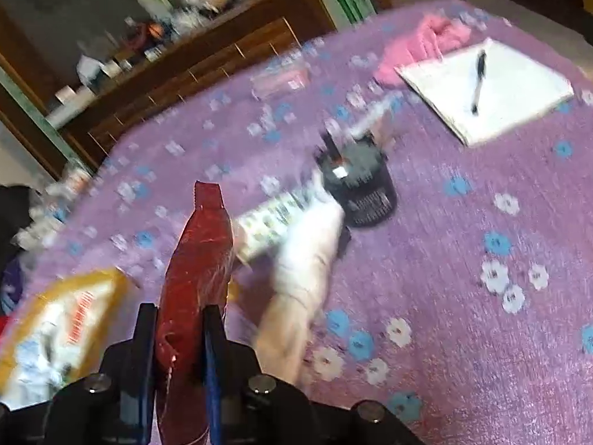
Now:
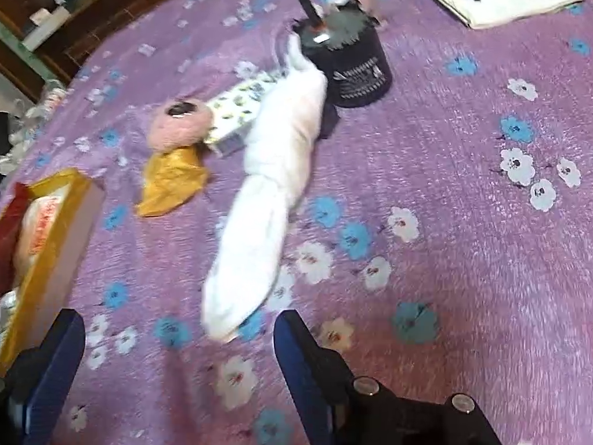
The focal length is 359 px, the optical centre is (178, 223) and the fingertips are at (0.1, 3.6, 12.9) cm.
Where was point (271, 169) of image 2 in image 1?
[295, 291]
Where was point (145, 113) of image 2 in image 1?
[179, 220]
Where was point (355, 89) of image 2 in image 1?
[366, 215]
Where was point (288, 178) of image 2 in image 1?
[310, 299]
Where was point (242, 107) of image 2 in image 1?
[270, 227]
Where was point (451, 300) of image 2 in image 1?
[432, 389]
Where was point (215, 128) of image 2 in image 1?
[246, 245]
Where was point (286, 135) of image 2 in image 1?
[309, 262]
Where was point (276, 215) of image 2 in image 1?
[300, 330]
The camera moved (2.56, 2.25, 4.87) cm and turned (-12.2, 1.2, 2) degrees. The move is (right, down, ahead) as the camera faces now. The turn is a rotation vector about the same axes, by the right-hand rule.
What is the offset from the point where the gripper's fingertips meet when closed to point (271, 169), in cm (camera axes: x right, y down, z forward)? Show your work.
Same point in image 1: (295, 291)
Lens distortion: too large to triangulate
Depth by eye ~ 19.5 cm
Right of the camera ~ 5.2 cm
Down from the camera ~ -3.0 cm
Offset = (right, down, depth) - fingertips = (5.2, -3.0, 19.5) - (0.1, 3.6, 12.9) = (5.1, -6.6, 6.6) cm
Is that point where the fingertips would close? no
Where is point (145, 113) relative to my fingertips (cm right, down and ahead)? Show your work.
Same point in image 1: (179, 220)
Lens distortion: too large to triangulate
Depth by eye ~ 35.1 cm
Right of the camera ~ -3.3 cm
Down from the camera ~ -11.1 cm
Offset = (right, down, depth) - fingertips = (-3.3, -11.1, 35.1) - (0.1, 3.6, 12.9) = (-3.4, -14.7, 22.2) cm
Is that point where the fingertips would close? no
